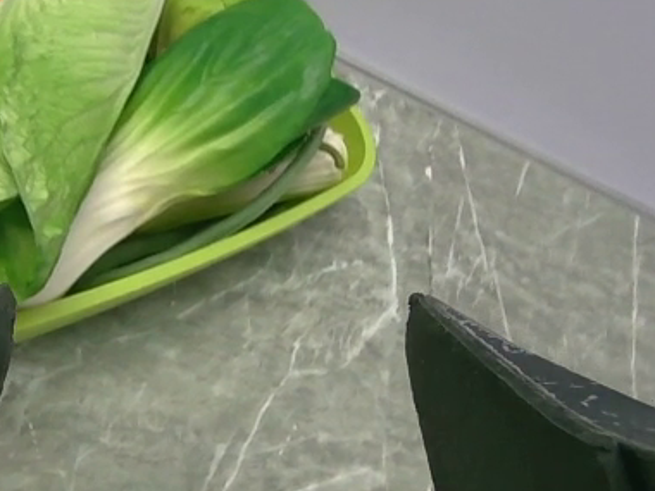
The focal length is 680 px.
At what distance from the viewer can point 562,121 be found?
0.750m

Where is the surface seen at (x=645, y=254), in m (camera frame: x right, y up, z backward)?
(0.333, -0.008, -0.762)

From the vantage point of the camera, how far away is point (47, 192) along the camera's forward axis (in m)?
0.236

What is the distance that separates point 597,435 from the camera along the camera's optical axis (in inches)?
3.19

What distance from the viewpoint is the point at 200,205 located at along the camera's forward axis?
1.267 feet

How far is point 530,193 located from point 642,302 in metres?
0.149

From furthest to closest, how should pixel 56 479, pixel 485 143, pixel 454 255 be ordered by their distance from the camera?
pixel 485 143 → pixel 454 255 → pixel 56 479

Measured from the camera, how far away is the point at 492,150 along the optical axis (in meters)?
0.728

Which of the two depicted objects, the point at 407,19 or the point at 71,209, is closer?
the point at 71,209

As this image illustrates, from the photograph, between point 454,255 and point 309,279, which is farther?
point 454,255

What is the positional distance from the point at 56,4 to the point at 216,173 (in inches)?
4.49

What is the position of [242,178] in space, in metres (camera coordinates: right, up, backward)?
(-0.046, 0.036, -0.360)

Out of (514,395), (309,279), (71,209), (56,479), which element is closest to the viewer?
(514,395)

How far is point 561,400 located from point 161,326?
356 millimetres

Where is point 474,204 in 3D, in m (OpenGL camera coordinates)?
(0.137, 0.040, -0.660)

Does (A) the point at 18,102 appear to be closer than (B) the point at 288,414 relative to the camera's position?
Yes

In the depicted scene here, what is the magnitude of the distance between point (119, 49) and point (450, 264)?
1.197 ft

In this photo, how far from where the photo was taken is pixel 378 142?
25.21 inches

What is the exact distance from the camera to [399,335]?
20.49 inches

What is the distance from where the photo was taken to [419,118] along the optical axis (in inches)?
27.41

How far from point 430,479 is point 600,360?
0.239 metres

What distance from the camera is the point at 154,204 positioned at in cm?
34.3

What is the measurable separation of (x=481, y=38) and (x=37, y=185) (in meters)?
0.547
